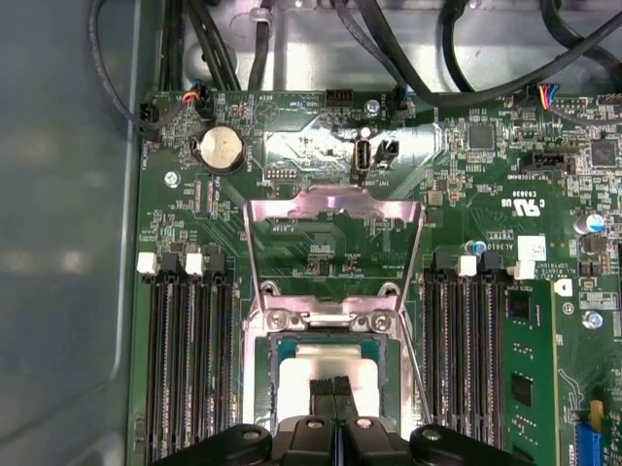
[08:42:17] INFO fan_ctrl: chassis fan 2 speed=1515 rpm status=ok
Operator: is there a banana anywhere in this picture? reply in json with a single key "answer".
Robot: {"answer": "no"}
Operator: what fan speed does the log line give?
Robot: 1515 rpm
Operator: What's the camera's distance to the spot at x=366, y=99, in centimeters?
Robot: 18.6 cm
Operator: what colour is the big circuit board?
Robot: green
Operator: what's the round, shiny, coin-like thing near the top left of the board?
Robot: a coin cell battery
